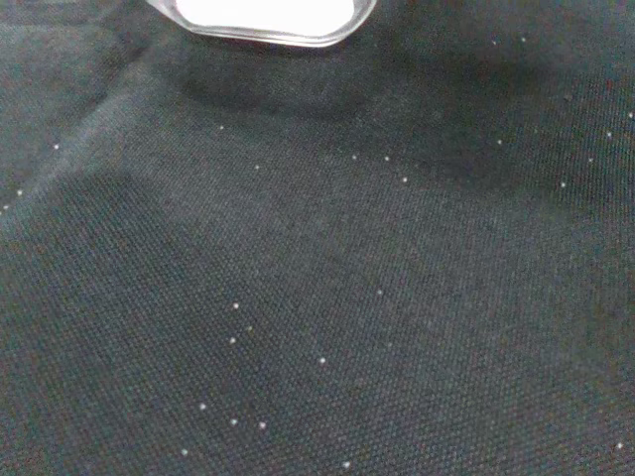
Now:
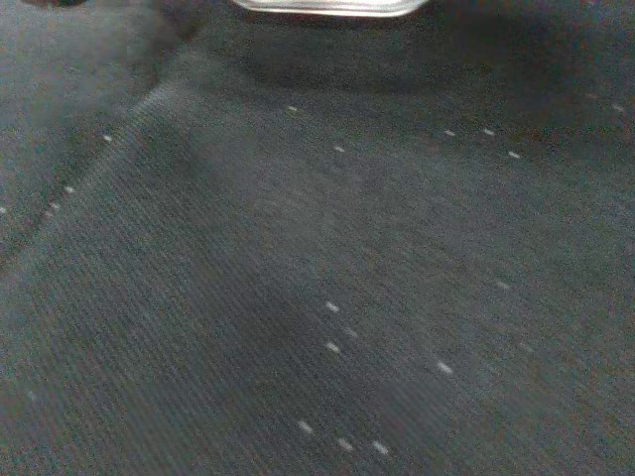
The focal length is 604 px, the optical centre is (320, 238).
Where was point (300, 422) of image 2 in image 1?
[193, 402]
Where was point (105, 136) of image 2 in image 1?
[54, 144]
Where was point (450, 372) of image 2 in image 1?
[326, 361]
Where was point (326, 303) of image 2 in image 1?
[229, 303]
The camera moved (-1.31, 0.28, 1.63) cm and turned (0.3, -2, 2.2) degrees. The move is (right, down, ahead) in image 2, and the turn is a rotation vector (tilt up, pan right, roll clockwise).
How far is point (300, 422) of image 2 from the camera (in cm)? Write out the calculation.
Match in image 1: (193, 402)
Lens distortion: small
With the camera's turn undone = (193, 402) rotated by (-0.3, 2, -2.2) degrees = (221, 409)
Shift in x = 221 - 300 = -79 px
Pixels from centre = 221 - 320 = -99 px
Depth = (focal length × move right - pixels from centre × move ahead) / shift = (604 × (-1.31) - (-99) × 1.63) / (-79) = (-791.24 - (-161.37)) / (-79) = -629.87 / (-79) = 8.0 cm
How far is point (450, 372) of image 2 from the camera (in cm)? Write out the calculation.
Match in image 1: (326, 361)
Lens distortion: small
With the camera's turn undone = (326, 361) rotated by (-0.3, 2, -2.2) degrees = (352, 364)
Shift in x = 352 - 450 = -98 px
Pixels from centre = 352 - 320 = 32 px
Depth = (focal length × move right - pixels from centre × move ahead) / shift = (604 × (-1.31) - 32 × 1.63) / (-98) = (-791.24 - 52.16) / (-98) = -843.4 / (-98) = 8.6 cm
